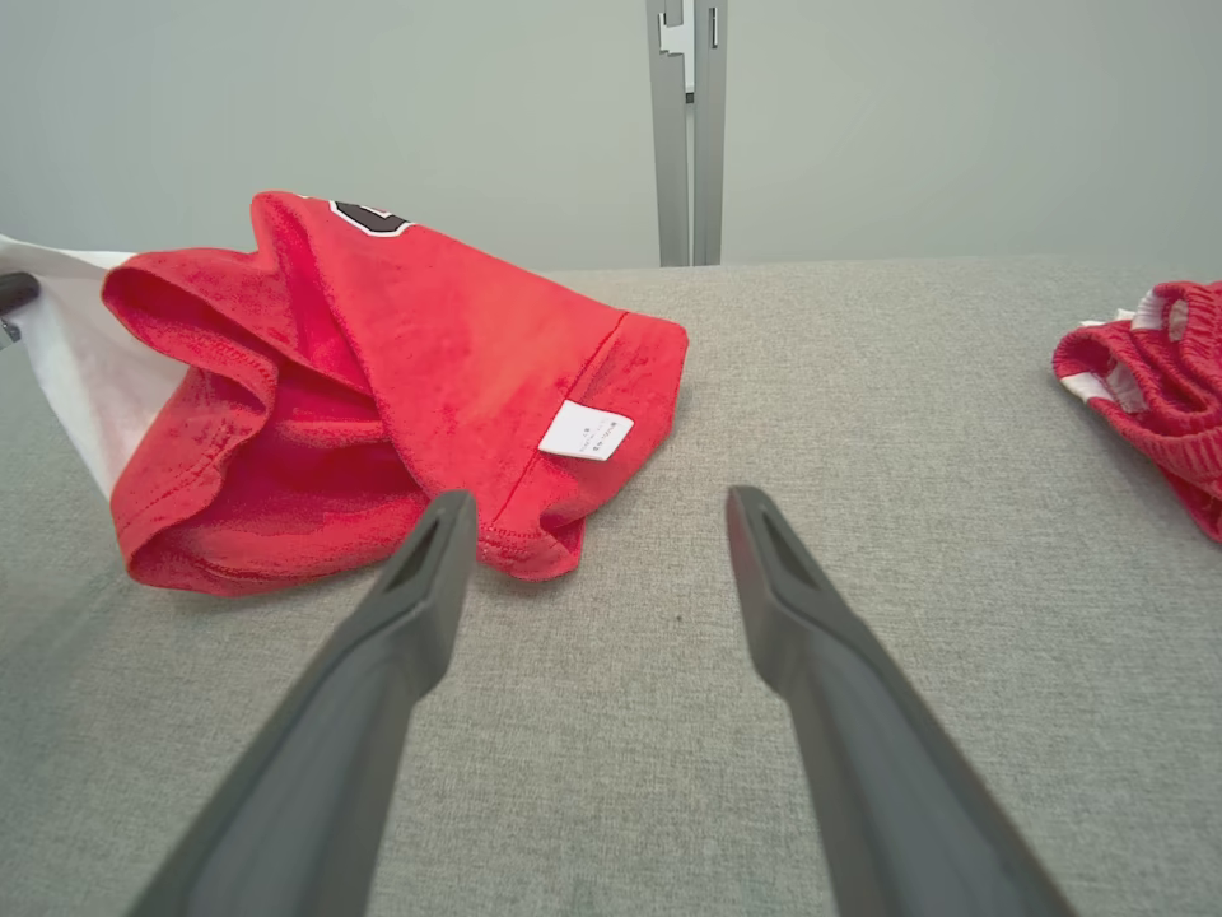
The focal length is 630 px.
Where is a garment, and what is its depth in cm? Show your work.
Pixel: (374, 371)
Edge pixels: (50, 403), (682, 373)
Size in pixels = √((682 - 50)² + (403 - 373)²) = 633 px
Physical size ≈ 25.4 cm
Distance = focal length · physical size / size in pixels = 630 · 25.4 / 633 = 25.3 cm
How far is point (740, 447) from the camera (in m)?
0.288
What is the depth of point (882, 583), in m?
0.227
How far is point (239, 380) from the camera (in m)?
0.228
